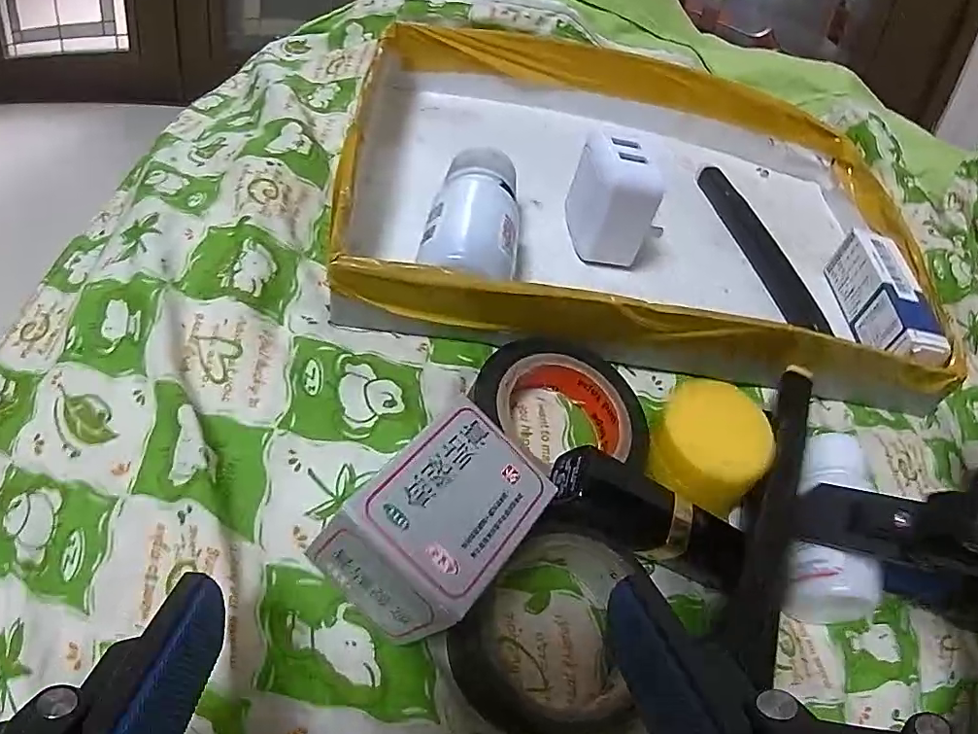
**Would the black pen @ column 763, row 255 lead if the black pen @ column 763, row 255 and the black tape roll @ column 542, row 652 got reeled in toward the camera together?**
no

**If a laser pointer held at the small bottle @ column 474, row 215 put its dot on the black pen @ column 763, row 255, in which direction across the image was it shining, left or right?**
right

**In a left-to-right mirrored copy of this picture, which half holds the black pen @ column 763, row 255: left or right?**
left

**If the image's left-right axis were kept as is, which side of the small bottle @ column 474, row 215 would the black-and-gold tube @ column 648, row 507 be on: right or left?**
right

